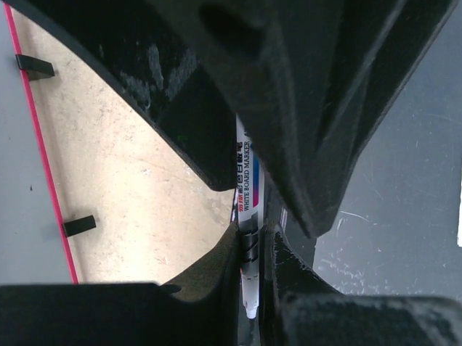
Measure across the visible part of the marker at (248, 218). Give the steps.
Physical size ~ 1.0 cm
Endpoints: (237, 218), (263, 218)
Apparent size = 263 - 237 = 26 px
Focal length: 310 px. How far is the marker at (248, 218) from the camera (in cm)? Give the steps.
Depth = focal length * physical size / apparent size = 310 * 1.0 / 26 = 11.9 cm
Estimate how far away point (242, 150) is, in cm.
11.3
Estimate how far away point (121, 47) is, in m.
0.079
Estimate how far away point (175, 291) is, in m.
0.071
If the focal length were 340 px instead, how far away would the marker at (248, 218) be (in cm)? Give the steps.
Depth = focal length * physical size / apparent size = 340 * 1.0 / 26 = 13.1 cm
